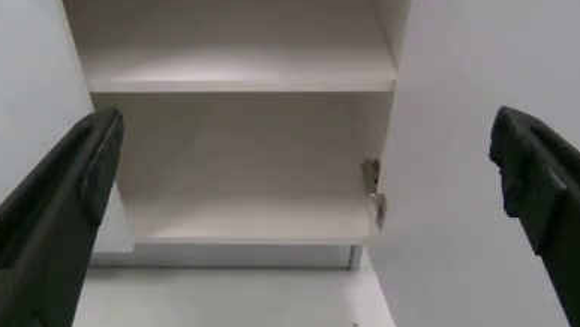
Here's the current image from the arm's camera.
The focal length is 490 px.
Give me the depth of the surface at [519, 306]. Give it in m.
around 0.380m
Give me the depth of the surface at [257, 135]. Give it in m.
around 0.870m
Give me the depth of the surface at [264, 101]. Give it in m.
around 0.908m
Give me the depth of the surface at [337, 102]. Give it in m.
around 0.915m
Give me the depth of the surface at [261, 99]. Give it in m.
around 0.910m
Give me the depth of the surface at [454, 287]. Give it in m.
around 0.486m
